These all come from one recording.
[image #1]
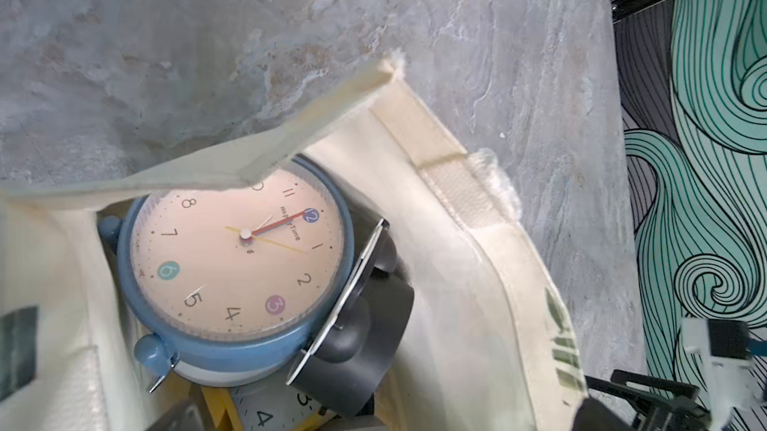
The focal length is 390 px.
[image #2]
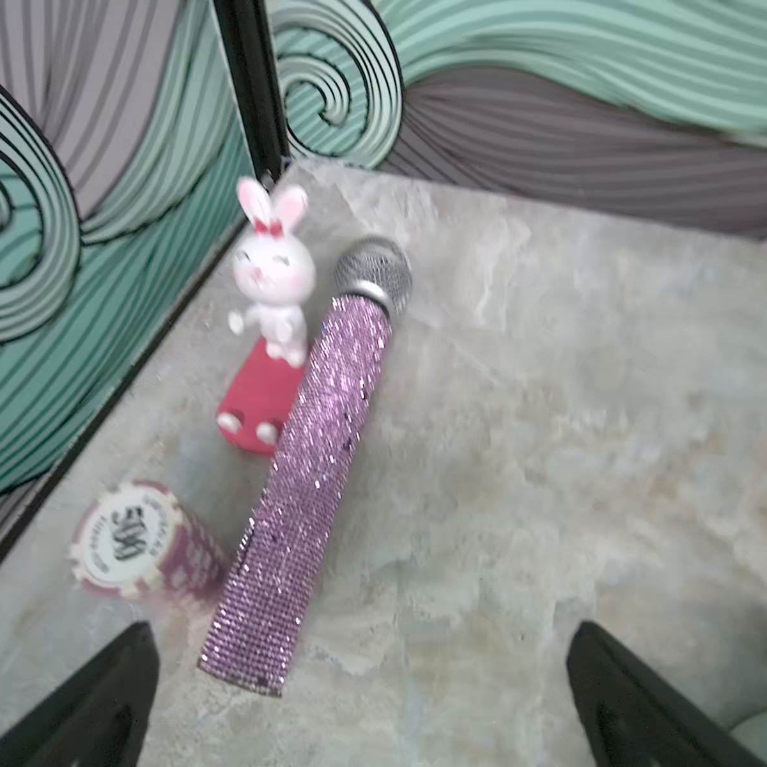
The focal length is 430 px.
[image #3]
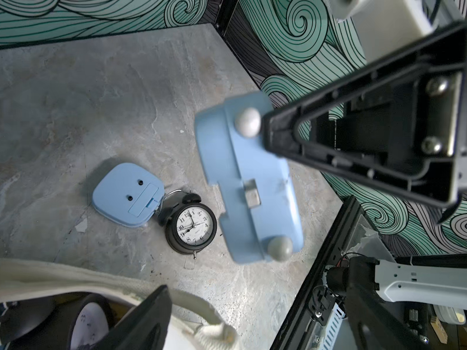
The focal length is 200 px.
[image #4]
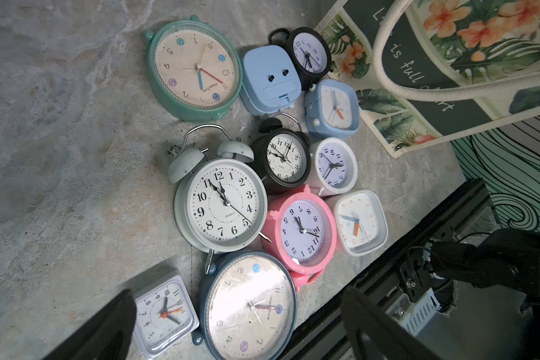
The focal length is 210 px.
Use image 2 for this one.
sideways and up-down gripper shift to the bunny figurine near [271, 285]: Left 4.7 cm and up 3.3 cm
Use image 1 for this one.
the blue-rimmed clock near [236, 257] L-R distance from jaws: Left 8.1 cm
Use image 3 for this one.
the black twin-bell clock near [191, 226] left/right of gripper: Left
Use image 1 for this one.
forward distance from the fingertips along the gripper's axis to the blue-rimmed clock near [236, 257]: 10.8 cm
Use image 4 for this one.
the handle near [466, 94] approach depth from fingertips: 22.8 cm
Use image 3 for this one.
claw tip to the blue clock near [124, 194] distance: 32.2 cm
